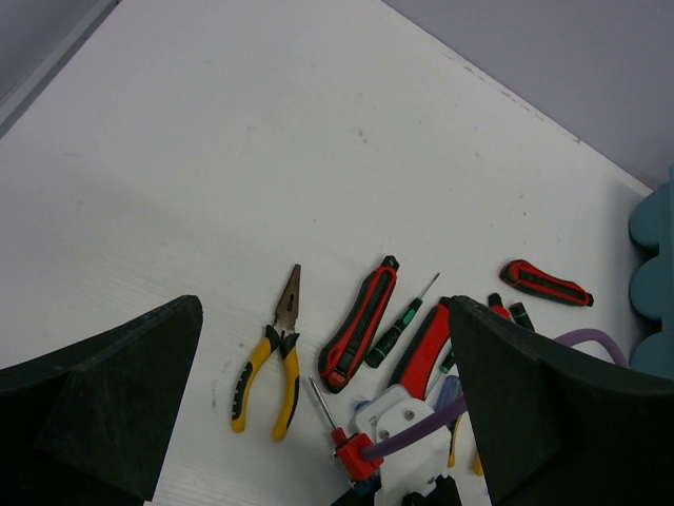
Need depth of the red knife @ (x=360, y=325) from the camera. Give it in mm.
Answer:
approx. 412 millimetres
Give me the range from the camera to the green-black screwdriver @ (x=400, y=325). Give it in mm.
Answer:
approx. 440 millimetres
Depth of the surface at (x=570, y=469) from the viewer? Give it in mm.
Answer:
approx. 72 millimetres
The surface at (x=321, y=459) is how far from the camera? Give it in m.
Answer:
approx. 0.379 metres
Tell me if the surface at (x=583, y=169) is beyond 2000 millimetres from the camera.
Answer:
no
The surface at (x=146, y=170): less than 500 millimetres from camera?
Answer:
yes
